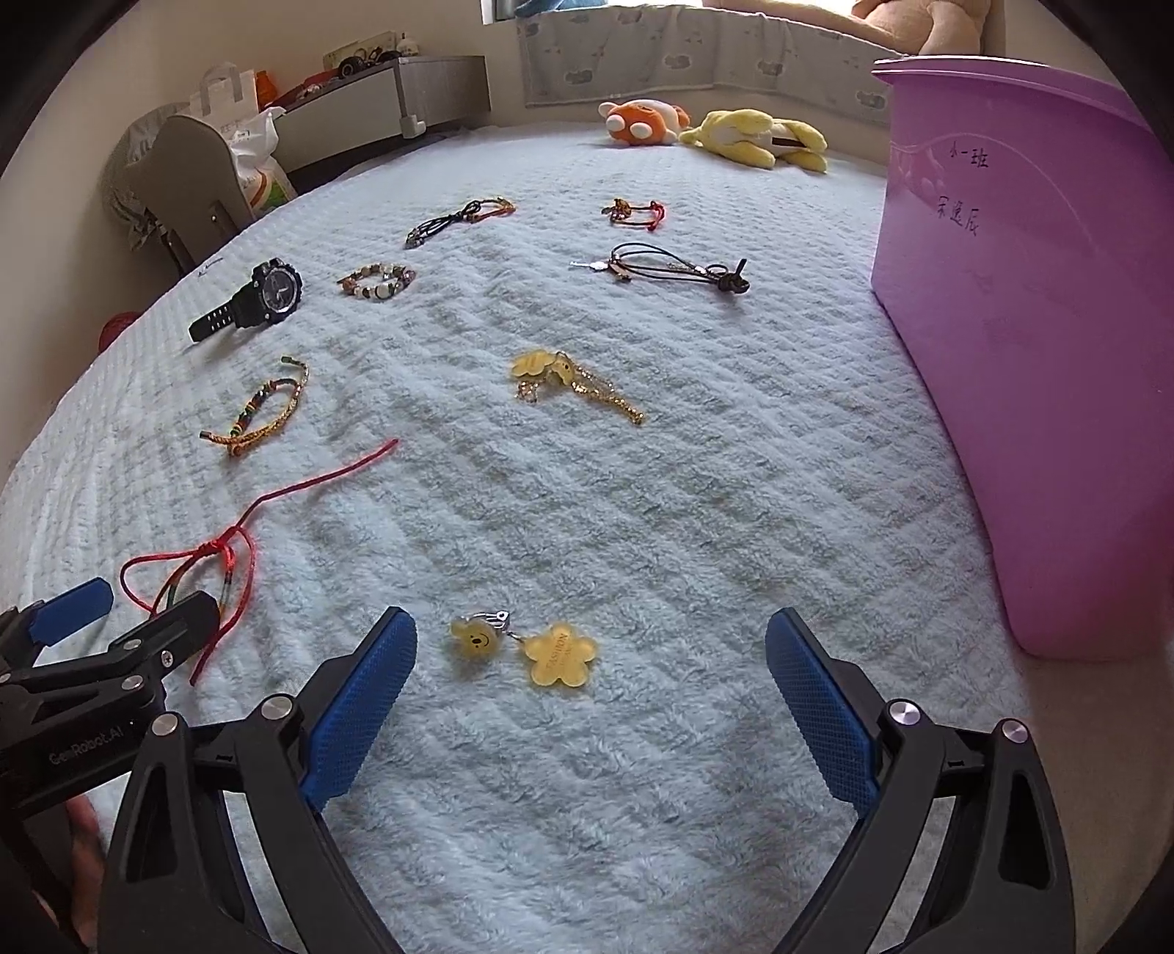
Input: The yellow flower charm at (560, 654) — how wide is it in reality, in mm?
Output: 20 millimeters.
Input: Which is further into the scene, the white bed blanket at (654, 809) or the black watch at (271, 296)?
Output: The black watch.
